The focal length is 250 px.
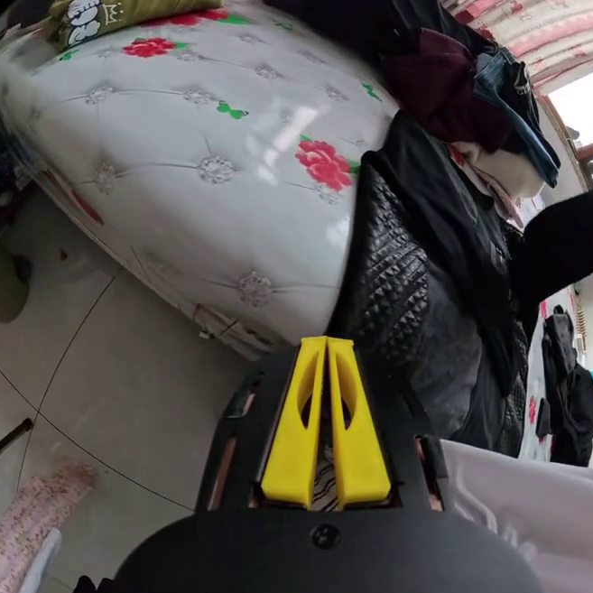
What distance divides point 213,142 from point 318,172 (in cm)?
12.9

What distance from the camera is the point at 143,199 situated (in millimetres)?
226

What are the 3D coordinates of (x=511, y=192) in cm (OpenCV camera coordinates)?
(62.2, -34.8, 56.0)

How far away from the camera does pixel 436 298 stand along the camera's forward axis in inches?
12.53

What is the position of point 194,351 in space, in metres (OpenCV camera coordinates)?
(-0.421, 0.210, 0.982)

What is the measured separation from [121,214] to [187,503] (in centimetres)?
111.2

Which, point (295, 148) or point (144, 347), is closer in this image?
point (295, 148)

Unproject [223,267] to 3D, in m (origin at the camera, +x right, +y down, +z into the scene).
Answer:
(-0.071, -0.029, 0.245)

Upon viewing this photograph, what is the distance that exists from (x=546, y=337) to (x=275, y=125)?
1.007m

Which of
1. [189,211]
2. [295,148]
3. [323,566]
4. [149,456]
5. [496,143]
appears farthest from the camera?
[149,456]

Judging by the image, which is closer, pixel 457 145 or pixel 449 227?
pixel 449 227

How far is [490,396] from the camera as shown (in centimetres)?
33.9

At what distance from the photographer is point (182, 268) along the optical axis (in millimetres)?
265

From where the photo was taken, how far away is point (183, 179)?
0.761 feet

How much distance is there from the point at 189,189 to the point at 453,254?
366 millimetres

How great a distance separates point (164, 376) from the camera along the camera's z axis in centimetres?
90.7

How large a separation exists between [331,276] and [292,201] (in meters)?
0.094

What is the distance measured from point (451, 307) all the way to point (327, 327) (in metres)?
0.208

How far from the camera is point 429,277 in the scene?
0.324 metres

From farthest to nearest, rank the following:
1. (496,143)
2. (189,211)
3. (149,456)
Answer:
(149,456) → (496,143) → (189,211)

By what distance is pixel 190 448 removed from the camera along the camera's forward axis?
34.04 inches

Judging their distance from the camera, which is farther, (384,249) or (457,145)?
(457,145)

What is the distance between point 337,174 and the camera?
1.044ft
